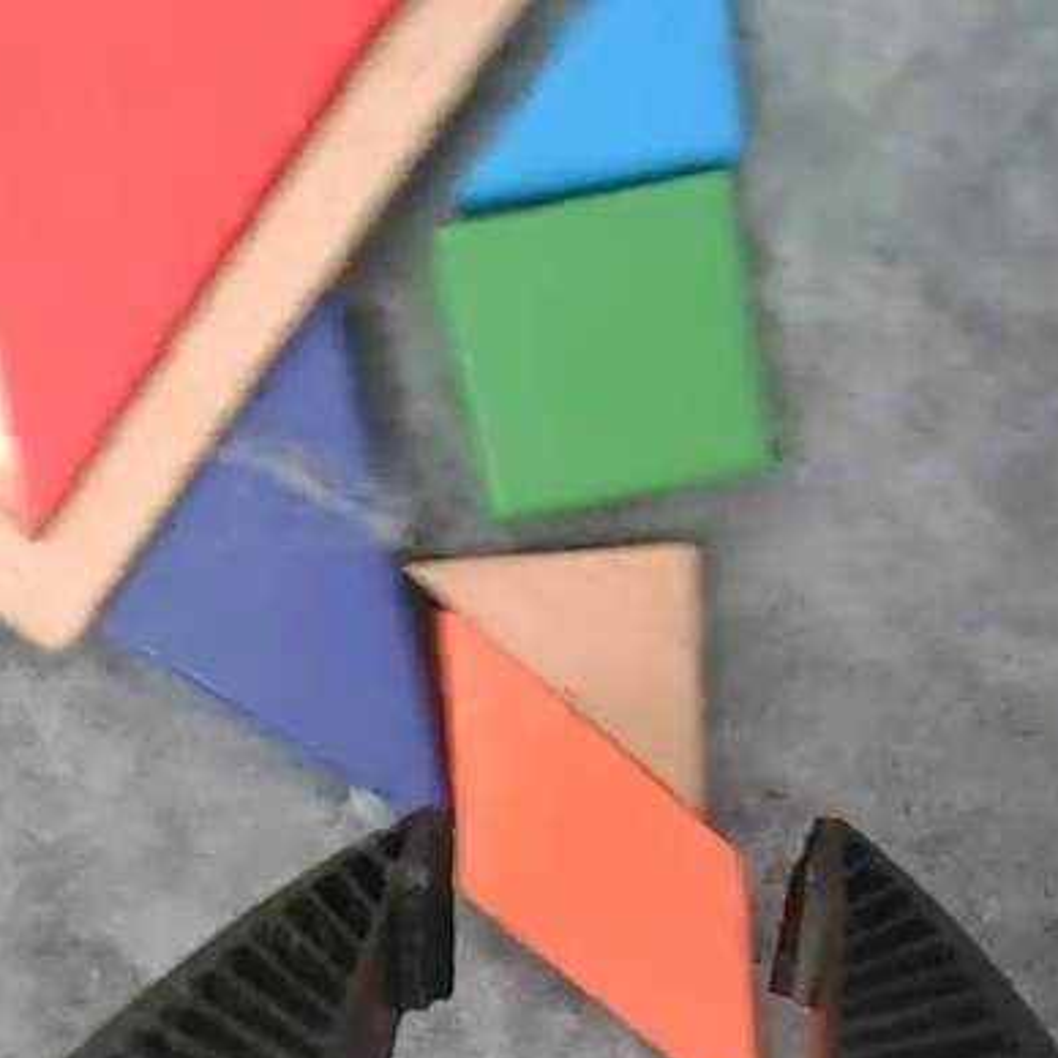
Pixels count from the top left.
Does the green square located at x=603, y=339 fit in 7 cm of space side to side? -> Yes.
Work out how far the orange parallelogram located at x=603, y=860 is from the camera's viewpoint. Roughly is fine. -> 16 cm.
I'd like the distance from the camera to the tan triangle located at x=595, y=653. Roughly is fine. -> 15 cm.
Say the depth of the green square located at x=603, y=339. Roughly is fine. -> 15 cm.
